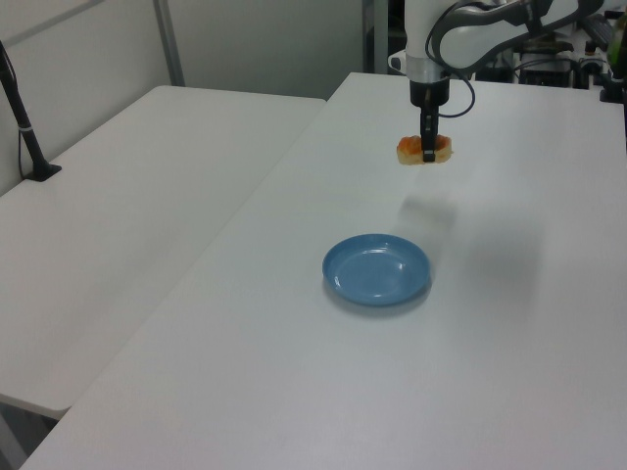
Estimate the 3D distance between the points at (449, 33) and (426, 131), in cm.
22.9
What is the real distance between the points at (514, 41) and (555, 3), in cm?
7.6
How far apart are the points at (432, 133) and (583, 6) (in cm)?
34.7
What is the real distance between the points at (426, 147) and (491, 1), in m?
0.292
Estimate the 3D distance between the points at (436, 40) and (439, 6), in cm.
8.9
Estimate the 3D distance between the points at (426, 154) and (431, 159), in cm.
1.5
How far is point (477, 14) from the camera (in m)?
0.937
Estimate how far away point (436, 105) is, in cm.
113.3
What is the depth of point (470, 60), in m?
0.949
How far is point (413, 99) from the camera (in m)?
1.143
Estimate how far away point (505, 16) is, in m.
0.902
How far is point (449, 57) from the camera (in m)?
0.957
